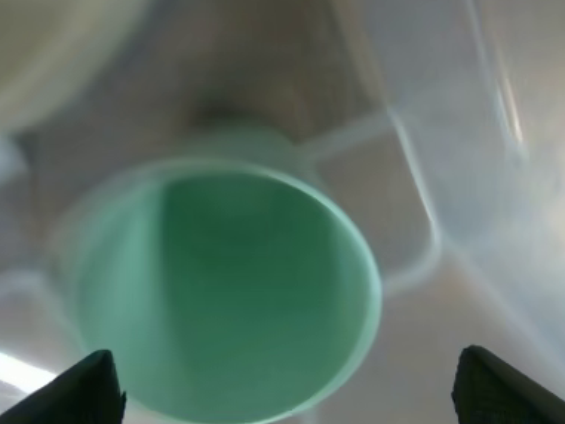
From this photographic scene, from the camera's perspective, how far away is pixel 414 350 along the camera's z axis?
9.49 inches

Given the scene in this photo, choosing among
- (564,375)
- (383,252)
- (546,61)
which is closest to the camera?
(546,61)

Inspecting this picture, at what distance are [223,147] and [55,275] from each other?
0.321ft

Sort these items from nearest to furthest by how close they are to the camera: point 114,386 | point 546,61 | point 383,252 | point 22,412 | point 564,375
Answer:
point 22,412, point 114,386, point 546,61, point 383,252, point 564,375

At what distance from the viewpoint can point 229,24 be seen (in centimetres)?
17.9

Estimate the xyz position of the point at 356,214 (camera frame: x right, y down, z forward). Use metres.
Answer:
(0.033, 0.001, 0.211)

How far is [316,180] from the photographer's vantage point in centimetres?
20.3

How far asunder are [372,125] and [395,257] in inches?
2.47

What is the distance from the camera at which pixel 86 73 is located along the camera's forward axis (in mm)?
184

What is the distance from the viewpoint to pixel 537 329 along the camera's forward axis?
0.237 meters

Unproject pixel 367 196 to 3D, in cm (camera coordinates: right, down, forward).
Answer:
(3.7, -0.7, 20.8)

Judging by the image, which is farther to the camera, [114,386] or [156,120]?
[156,120]

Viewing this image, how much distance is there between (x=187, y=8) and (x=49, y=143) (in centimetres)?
7.8

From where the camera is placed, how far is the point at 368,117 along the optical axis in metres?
0.195

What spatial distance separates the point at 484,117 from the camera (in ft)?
0.640

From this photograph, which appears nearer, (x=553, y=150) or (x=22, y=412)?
(x=22, y=412)

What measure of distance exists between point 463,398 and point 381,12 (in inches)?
5.53

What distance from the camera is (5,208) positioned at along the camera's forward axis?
206 millimetres

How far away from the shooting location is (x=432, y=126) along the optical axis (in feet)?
0.644

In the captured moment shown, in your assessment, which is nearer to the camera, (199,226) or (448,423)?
(199,226)

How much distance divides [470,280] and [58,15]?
0.206m

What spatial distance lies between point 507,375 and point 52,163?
0.184m

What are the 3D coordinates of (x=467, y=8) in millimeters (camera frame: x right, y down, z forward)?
(70, -77, 179)
